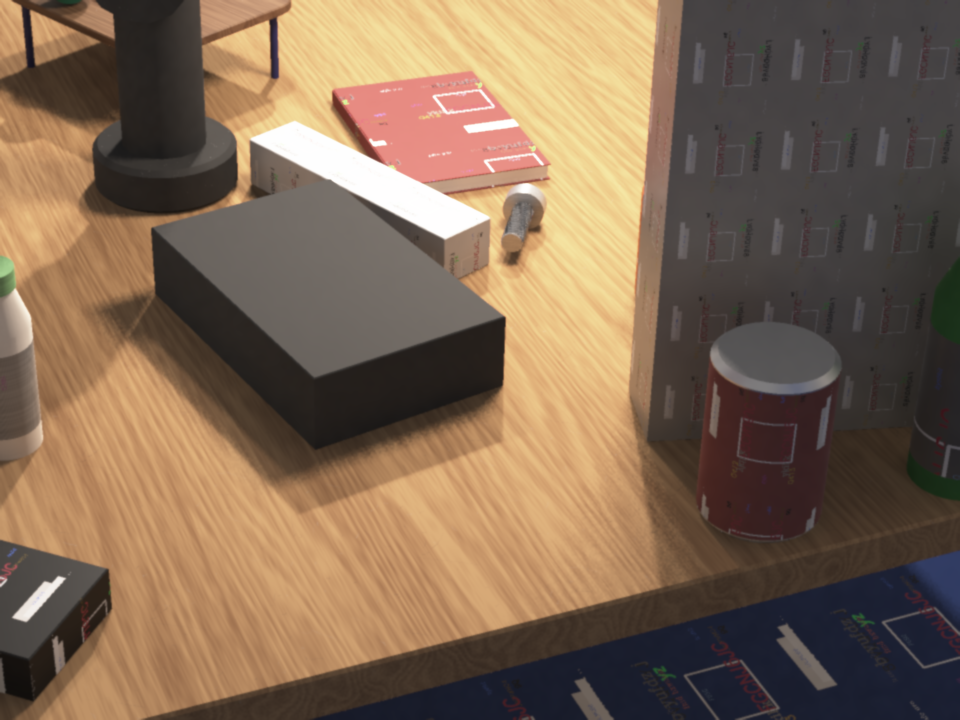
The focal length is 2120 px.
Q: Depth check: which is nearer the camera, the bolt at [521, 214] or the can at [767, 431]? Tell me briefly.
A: Going with the can.
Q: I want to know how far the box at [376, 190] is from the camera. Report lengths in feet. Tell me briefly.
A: Somewhere near 4.9 ft.
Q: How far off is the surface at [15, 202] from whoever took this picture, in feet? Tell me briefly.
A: Approximately 5.1 ft.
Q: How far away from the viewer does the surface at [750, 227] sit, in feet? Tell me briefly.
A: Roughly 4.1 ft.
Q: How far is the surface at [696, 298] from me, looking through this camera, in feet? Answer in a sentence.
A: It's about 4.1 ft away.
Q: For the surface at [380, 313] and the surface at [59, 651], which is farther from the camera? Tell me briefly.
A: Looks like the surface at [380, 313].
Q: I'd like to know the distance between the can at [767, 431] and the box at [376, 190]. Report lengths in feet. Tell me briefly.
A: About 1.4 ft apart.
